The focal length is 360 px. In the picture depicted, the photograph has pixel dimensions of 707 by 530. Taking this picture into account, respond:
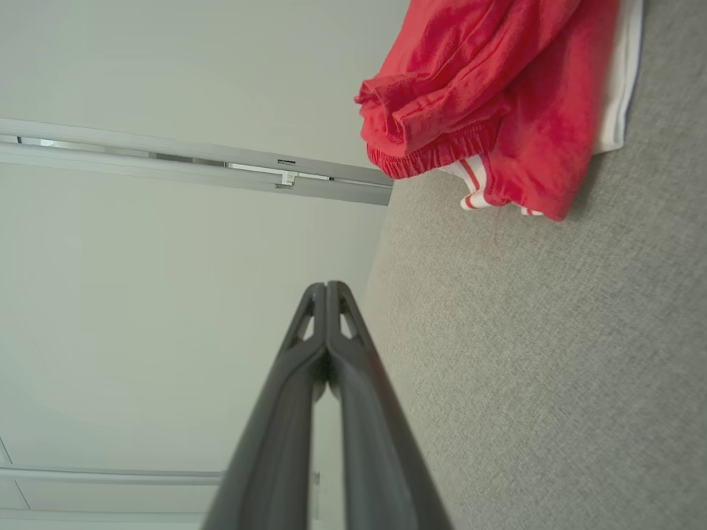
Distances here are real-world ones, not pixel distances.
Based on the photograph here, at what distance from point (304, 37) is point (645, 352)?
1.673 feet

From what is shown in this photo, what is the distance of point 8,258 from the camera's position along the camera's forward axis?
49.2 centimetres

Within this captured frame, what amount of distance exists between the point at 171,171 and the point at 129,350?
1.108 ft

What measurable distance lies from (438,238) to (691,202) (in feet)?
0.495

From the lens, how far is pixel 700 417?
118 mm

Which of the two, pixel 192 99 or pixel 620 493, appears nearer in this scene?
pixel 620 493

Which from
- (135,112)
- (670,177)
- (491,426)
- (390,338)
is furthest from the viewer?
(135,112)

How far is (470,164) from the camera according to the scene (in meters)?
0.210

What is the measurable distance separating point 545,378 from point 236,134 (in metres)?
0.482

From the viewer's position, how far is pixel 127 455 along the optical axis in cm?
71.2

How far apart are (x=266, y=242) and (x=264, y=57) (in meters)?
0.269

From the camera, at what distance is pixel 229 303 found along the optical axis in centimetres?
61.6

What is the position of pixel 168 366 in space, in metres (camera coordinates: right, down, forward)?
(-0.344, 0.191, 0.641)

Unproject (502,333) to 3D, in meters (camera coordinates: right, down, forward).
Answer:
(0.078, 0.036, 0.198)

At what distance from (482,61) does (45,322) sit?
716mm

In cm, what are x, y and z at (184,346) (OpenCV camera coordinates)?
(-30.8, 14.9, 63.1)

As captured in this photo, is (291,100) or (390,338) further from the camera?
(291,100)

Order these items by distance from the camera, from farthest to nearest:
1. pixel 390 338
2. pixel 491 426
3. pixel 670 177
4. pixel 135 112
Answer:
1. pixel 135 112
2. pixel 390 338
3. pixel 491 426
4. pixel 670 177

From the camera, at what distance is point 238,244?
57.5cm

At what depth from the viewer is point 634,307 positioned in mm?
139

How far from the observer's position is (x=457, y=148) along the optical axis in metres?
0.193

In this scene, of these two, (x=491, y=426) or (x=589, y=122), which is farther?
(x=491, y=426)

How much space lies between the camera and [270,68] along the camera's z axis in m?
0.481
